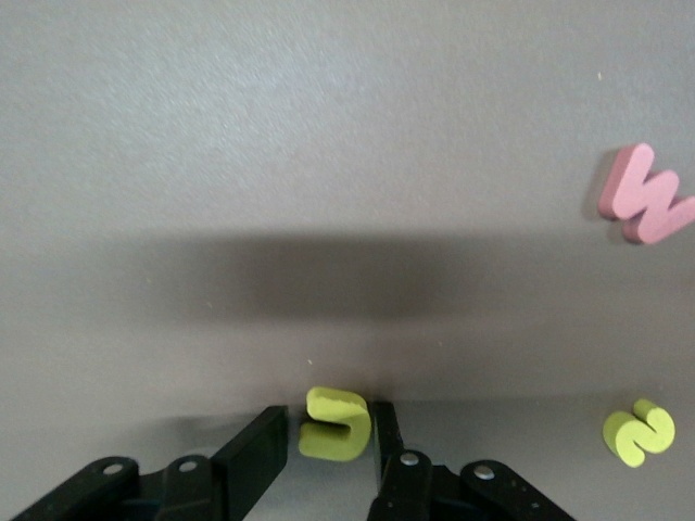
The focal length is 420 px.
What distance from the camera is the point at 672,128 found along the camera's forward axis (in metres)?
0.146

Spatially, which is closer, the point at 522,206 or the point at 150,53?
the point at 150,53

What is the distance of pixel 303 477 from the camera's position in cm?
15.7

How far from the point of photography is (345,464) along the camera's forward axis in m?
0.158

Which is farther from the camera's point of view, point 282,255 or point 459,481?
point 282,255

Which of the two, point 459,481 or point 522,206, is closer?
point 459,481

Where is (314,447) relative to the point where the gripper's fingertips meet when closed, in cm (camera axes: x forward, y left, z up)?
(-1.7, 0.2, -0.2)

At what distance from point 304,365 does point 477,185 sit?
0.284ft

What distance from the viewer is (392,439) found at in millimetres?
130

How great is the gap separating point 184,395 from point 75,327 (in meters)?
0.042

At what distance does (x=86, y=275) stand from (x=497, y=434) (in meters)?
0.159

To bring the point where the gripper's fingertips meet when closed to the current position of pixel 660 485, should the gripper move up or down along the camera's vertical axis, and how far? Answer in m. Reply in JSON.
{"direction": "down", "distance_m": 0.030}

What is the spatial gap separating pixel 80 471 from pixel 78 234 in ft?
0.230

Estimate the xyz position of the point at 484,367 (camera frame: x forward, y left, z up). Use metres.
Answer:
(0.156, -0.050, -0.038)

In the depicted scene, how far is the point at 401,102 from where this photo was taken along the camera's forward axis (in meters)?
0.136

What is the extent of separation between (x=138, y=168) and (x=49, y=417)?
0.300ft

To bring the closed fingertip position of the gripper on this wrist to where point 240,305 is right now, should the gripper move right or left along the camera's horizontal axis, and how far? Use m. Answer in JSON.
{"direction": "left", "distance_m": 0.027}

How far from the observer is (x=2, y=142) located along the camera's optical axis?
126 mm

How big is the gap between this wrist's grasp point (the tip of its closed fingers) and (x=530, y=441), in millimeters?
81

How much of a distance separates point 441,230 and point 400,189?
0.020m

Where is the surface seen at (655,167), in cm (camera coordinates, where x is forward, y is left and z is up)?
(14.8, -10.8, 3.5)

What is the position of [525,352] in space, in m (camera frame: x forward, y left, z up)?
(0.157, -0.065, -0.033)

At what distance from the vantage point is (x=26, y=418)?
143mm

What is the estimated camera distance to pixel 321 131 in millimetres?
135

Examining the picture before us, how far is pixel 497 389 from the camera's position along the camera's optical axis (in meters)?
0.159
